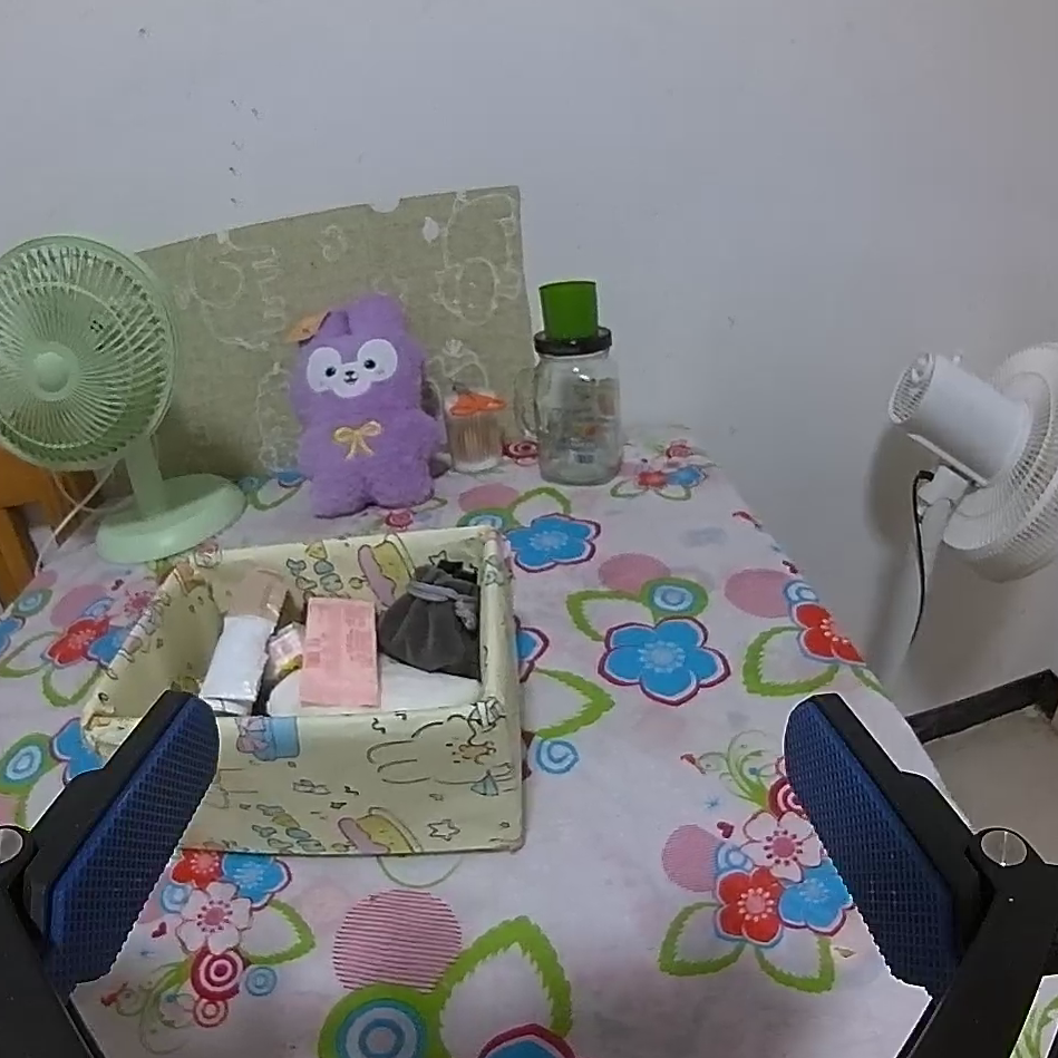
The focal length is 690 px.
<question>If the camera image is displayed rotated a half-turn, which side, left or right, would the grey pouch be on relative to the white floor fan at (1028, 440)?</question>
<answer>Right</answer>
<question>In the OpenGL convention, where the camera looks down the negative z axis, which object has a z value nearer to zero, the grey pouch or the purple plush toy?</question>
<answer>The grey pouch</answer>
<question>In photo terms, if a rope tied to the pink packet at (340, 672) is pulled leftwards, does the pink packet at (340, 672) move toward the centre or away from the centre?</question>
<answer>Away from the centre</answer>
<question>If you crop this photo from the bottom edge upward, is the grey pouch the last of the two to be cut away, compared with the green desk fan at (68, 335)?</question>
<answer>No</answer>
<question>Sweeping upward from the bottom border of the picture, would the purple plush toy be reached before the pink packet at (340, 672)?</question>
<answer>No</answer>
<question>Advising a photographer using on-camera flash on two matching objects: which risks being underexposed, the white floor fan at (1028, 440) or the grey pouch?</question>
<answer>The white floor fan</answer>
